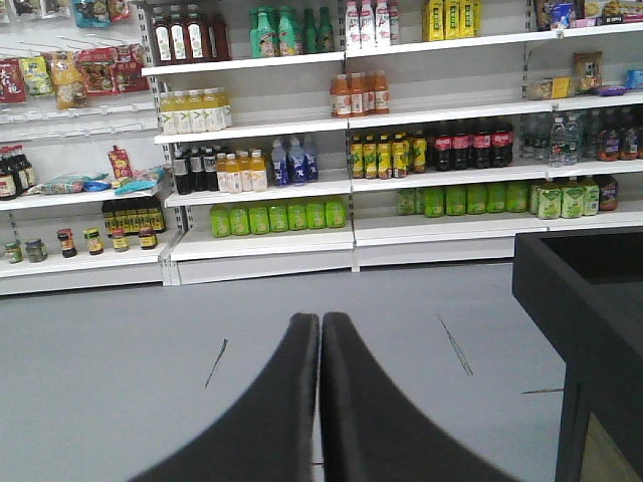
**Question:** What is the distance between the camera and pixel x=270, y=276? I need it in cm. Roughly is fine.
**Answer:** That's 243 cm.

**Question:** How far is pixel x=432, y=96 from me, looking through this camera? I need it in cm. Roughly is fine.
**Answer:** Depth: 240 cm.

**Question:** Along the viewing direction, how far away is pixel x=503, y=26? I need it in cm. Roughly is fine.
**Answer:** Estimated at 223 cm.

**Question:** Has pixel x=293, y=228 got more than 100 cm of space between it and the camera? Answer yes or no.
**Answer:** yes

